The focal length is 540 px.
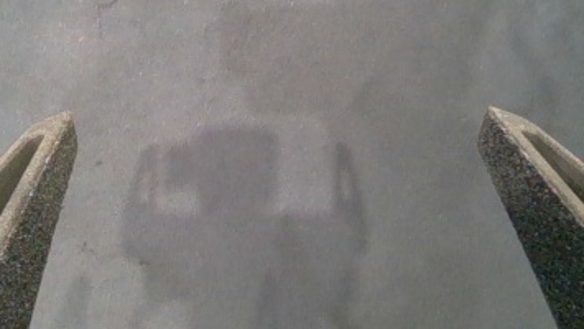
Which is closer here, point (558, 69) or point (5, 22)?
point (5, 22)

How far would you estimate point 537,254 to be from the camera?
10.8cm

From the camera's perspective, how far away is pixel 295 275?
291 millimetres

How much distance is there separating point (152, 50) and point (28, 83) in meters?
0.07

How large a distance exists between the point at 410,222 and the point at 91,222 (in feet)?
0.56

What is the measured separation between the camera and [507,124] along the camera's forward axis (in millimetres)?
119

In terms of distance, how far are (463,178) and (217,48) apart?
0.483 ft

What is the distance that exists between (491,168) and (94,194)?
0.697 feet

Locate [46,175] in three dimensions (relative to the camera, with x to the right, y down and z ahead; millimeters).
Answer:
(-47, 2, 99)

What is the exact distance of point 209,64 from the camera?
0.908 ft

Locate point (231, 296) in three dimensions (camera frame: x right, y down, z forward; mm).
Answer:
(-34, 71, 288)

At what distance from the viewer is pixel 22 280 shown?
8.9cm

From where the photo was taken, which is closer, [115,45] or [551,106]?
[115,45]

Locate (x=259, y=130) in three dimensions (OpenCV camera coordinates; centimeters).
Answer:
(-1.8, -1.8, 28.2)

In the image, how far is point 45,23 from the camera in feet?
0.87

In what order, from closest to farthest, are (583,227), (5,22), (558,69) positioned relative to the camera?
(583,227) < (5,22) < (558,69)

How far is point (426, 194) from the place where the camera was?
29.4 cm

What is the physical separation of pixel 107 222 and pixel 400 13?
190 mm

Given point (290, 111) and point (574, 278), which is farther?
point (290, 111)

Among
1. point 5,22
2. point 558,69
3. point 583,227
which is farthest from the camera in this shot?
point 558,69

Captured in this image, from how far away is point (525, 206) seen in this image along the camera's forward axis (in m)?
0.11

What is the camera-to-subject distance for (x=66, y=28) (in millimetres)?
267

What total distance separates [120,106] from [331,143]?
11.3 centimetres
